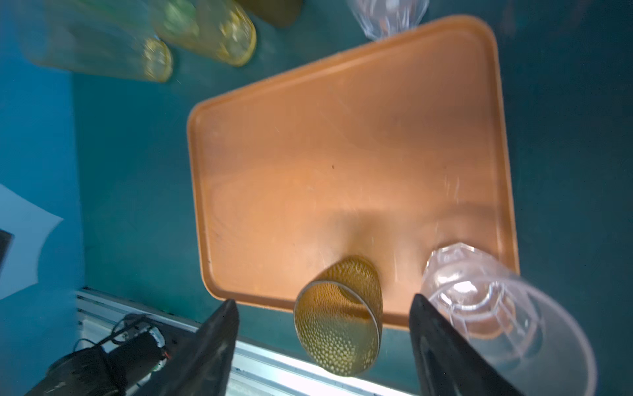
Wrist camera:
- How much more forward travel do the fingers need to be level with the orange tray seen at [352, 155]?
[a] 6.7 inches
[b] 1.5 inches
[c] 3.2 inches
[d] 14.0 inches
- [a]
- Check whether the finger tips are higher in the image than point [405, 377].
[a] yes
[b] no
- [a]
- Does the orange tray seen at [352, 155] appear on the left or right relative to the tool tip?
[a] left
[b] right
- [b]
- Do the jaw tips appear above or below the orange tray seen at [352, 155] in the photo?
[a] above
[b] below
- [b]
